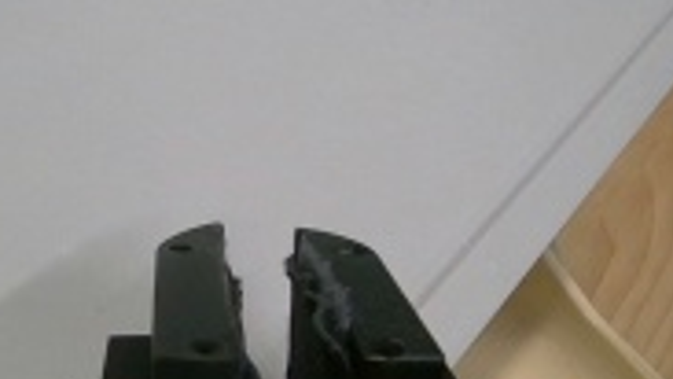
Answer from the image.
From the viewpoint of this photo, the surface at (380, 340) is 0.078 metres away.
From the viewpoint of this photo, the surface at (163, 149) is 0.117 metres away.
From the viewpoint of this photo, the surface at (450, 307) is 0.114 metres away.
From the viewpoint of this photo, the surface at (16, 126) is 0.107 metres away.
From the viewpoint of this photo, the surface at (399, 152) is 0.141 metres away.
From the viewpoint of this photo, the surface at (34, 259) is 0.095 metres away.
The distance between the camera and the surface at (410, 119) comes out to 0.152 metres.
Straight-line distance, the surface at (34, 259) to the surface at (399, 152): 0.067 metres.
